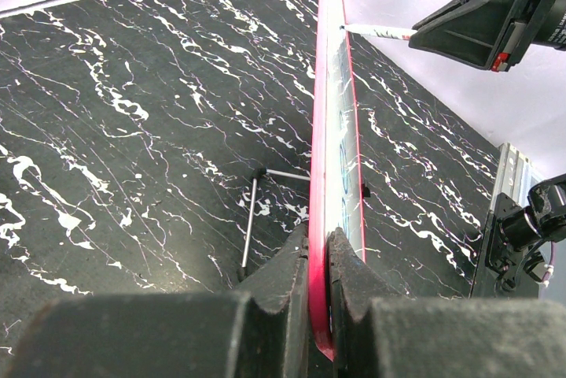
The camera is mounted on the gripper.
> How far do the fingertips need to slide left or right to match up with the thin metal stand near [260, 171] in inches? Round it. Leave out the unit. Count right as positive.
-3
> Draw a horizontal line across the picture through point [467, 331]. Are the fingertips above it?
yes
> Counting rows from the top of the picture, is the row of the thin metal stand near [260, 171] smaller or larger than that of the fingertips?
smaller
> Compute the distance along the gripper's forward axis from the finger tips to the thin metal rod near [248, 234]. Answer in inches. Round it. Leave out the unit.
5
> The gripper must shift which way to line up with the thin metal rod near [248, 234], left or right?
left
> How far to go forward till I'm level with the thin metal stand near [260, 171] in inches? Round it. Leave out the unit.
9
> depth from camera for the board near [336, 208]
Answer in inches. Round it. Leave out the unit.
6
